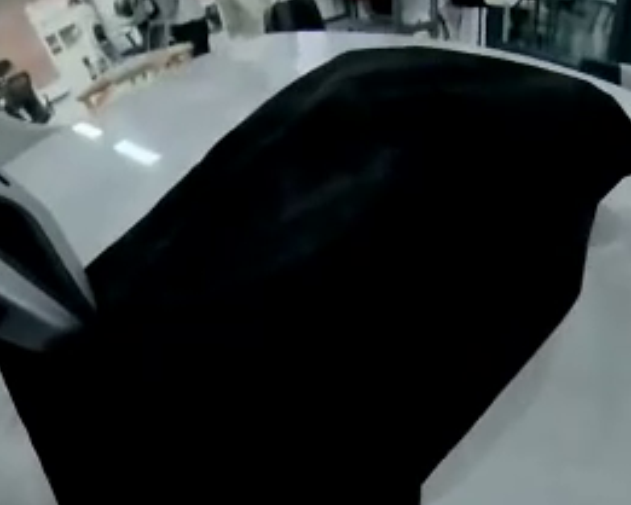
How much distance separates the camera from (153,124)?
40.3 cm

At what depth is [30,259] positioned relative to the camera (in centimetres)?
15.5

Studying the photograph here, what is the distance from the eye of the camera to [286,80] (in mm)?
431

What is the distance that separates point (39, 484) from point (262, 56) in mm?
589

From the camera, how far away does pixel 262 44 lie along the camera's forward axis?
61.4cm

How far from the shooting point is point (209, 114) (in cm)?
38.7

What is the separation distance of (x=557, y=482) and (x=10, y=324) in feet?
0.754

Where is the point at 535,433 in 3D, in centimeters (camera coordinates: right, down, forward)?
(8.5, 6.1, 11.8)

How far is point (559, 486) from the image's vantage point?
102mm

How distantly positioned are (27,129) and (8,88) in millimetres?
3367

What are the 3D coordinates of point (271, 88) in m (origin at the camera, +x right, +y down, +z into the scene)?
(-0.044, -0.188, 0.417)

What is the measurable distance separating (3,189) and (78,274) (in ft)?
0.208

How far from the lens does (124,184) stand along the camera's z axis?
30.0cm

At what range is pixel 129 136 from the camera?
0.392 m

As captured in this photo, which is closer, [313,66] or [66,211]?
[66,211]

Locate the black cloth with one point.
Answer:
(322, 259)
